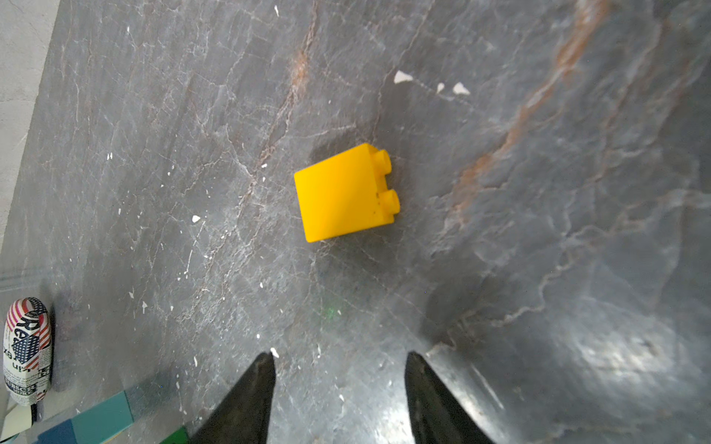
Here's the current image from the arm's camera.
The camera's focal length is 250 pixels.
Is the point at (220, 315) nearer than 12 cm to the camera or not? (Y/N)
N

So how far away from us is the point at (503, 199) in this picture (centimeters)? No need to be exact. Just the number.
9

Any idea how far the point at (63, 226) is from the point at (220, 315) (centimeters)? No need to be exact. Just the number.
31

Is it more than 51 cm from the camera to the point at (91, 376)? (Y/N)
N

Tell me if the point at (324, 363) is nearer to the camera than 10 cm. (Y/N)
N

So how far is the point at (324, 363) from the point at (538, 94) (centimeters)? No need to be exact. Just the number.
14

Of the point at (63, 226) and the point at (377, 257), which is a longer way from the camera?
point at (63, 226)

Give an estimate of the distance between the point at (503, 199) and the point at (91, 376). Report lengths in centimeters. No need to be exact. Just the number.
45

